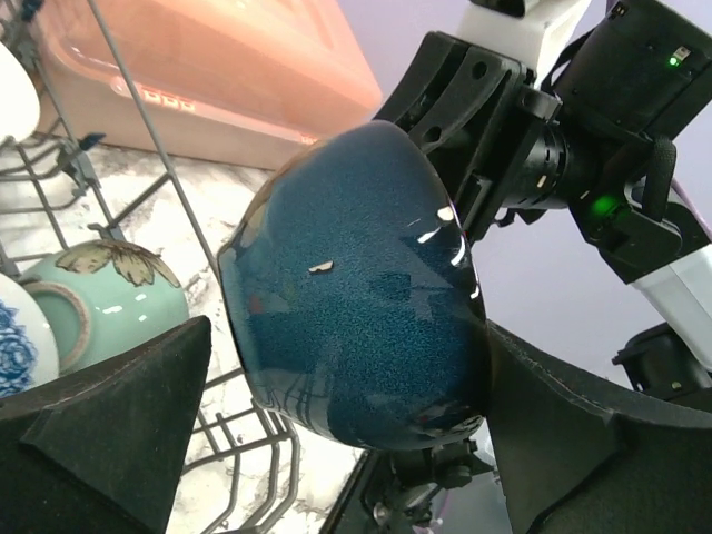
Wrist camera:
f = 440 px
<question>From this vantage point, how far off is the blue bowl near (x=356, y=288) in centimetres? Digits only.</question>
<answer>11.3</answer>
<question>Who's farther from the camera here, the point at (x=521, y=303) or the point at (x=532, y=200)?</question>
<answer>point at (x=521, y=303)</answer>
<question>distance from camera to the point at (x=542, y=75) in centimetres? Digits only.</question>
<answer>21.0</answer>
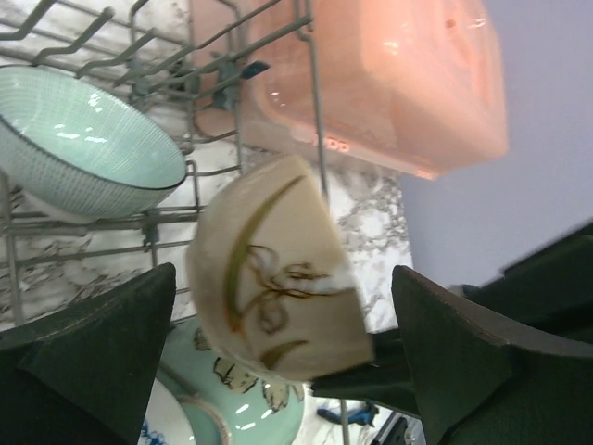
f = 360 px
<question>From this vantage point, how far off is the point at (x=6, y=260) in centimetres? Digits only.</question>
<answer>23.9</answer>
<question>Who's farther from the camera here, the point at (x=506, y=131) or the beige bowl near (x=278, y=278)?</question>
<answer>point at (x=506, y=131)</answer>
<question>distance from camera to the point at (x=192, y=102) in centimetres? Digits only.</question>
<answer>33.1</answer>
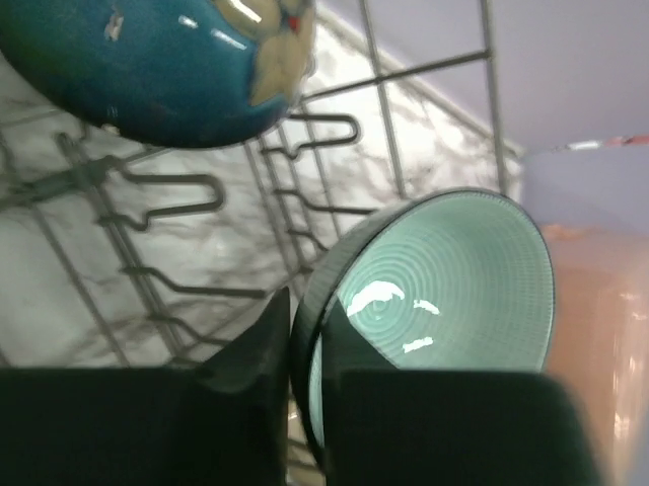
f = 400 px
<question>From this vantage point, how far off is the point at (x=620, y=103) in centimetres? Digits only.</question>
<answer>49.4</answer>
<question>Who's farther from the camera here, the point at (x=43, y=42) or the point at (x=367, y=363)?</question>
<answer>point at (x=43, y=42)</answer>
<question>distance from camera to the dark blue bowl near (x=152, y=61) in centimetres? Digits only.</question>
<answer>12.1</answer>
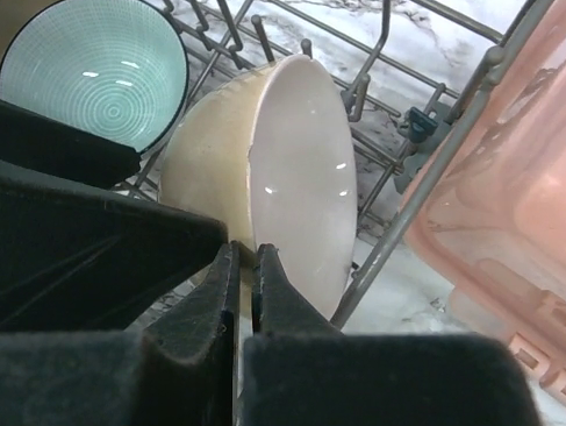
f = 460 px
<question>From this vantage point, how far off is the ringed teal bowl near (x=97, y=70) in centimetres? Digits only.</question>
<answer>29.5</answer>
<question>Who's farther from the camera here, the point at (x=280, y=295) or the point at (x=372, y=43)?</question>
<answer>point at (x=372, y=43)</answer>
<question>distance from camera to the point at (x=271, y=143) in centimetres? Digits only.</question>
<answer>19.4</answer>
